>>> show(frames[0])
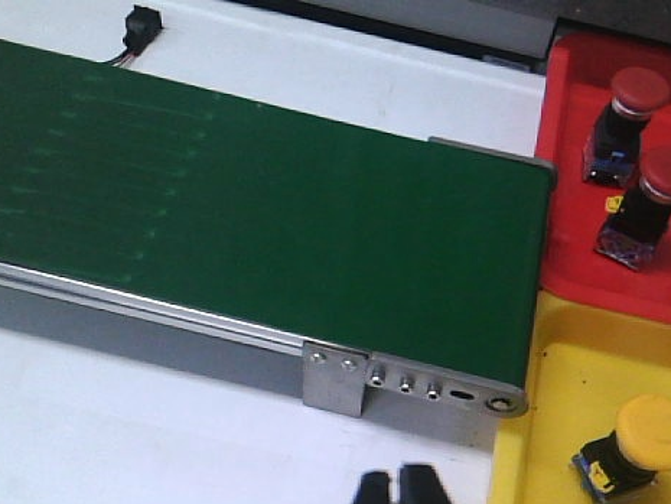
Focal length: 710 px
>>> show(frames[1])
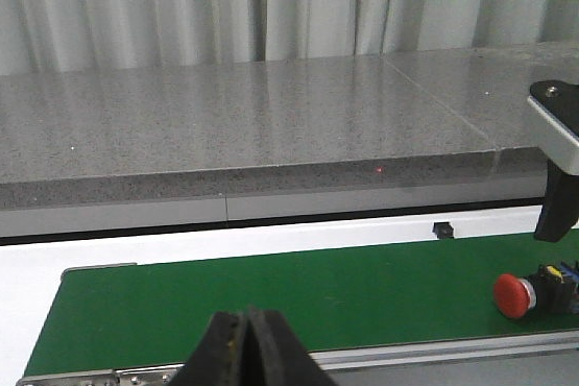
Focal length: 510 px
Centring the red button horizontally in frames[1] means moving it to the left.
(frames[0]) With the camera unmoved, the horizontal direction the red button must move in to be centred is left.
